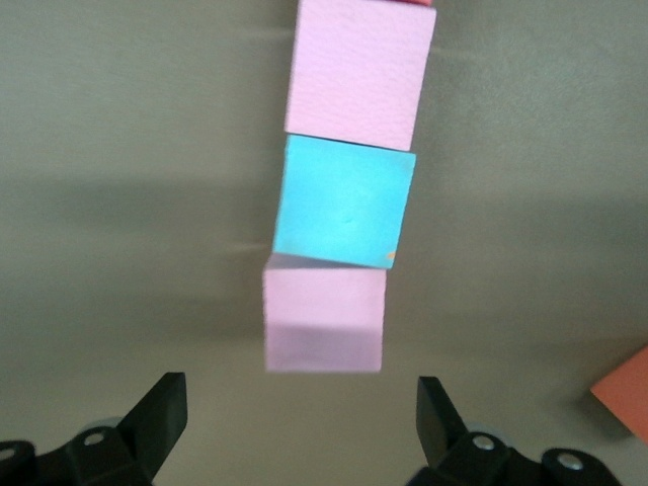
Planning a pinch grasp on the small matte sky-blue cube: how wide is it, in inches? About 2.4 inches
